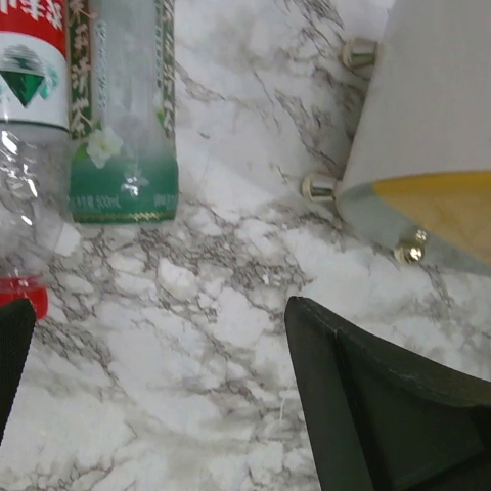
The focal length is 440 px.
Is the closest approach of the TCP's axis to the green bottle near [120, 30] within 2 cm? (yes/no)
No

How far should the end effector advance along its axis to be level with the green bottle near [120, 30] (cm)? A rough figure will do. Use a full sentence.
Projected onto the approach axis, the distance from the fingertips to the green bottle near [120, 30] comes to 15 cm.

